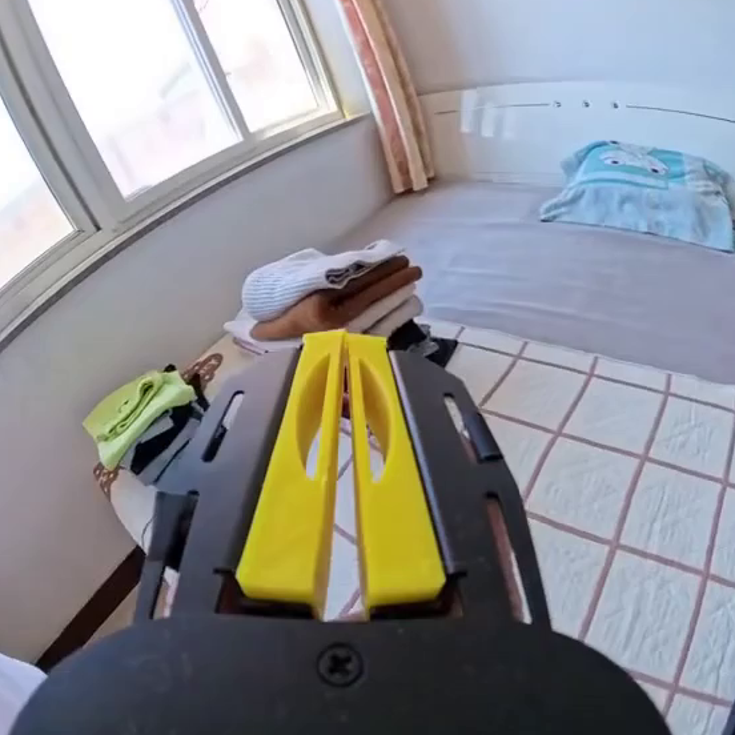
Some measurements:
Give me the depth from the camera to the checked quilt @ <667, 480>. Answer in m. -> 0.566 m
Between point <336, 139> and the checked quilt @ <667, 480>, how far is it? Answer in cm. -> 198.6 cm
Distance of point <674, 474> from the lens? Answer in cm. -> 56.8 cm
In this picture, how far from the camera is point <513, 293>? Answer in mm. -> 1156 mm
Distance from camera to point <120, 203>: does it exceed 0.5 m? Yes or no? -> yes
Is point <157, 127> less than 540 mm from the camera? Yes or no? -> no
